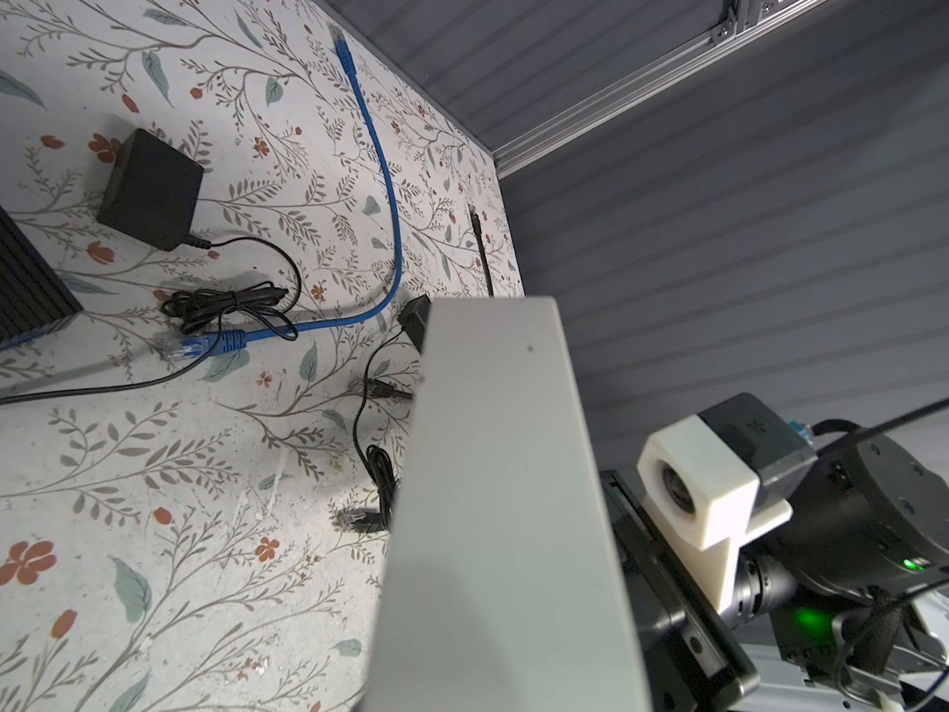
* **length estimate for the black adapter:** 2.1 inches
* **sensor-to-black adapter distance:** 8.6 inches
